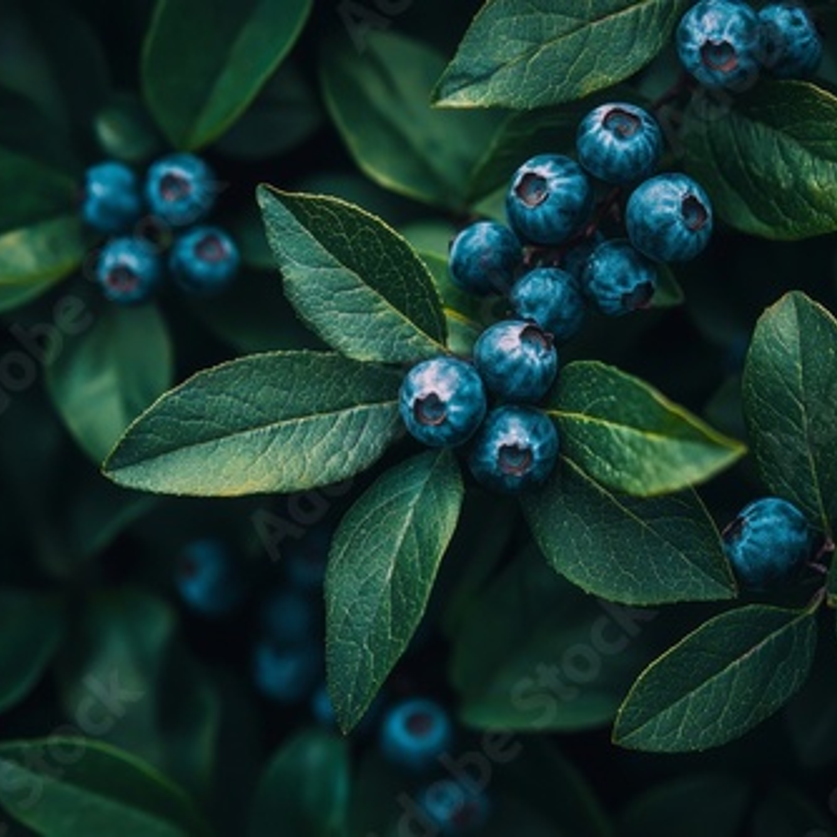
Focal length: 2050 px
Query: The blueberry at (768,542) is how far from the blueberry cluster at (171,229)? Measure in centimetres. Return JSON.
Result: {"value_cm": 11.9}
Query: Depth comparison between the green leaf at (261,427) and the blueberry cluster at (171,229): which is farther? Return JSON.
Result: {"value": "blueberry cluster"}
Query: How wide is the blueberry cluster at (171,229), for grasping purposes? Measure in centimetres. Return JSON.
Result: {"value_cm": 2.7}
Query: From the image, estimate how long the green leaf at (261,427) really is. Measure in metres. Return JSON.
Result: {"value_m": 0.041}
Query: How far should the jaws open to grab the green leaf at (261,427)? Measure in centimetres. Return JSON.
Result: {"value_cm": 1.9}
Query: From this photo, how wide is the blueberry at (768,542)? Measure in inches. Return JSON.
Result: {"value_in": 0.5}
